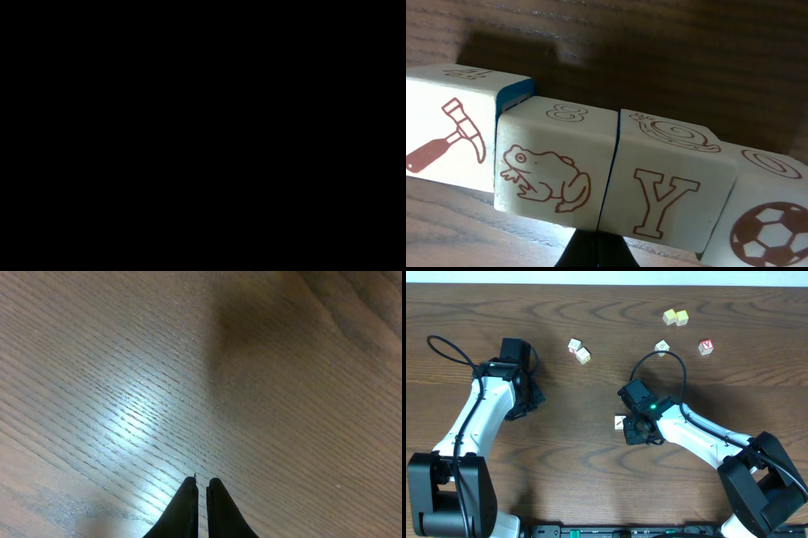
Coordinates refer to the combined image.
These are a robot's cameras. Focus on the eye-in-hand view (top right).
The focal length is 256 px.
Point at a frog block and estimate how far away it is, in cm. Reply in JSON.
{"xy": [543, 176], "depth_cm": 6.7}
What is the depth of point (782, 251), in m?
0.07
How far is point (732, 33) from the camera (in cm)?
7.7
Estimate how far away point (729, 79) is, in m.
0.08
